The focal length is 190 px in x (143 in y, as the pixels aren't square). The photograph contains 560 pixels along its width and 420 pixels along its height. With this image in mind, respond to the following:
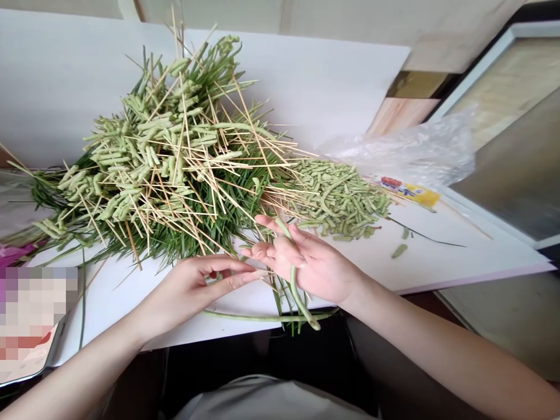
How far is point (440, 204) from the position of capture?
552 mm

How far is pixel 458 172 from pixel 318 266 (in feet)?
2.04

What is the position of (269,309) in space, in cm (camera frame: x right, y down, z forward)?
(-1.8, 20.0, 27.7)

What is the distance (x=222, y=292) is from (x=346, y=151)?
54.1cm

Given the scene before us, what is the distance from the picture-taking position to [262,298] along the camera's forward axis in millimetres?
288

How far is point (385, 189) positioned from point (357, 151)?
16.4 centimetres

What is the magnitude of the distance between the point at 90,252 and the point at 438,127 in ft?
2.58

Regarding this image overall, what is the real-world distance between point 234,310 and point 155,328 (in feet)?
0.46

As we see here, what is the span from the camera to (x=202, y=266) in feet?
0.60

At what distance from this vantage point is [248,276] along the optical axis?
0.20 metres

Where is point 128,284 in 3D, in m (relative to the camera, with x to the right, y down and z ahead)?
(-0.247, 0.162, 0.272)

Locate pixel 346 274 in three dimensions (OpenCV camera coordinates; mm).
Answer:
(65, 87, 194)

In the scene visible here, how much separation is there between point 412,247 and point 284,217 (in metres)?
0.27

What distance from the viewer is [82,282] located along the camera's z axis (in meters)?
0.26

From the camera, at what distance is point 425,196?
57.0 cm

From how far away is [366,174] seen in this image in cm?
64.6

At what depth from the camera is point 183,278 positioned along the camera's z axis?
0.563 feet

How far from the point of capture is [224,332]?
24.0cm
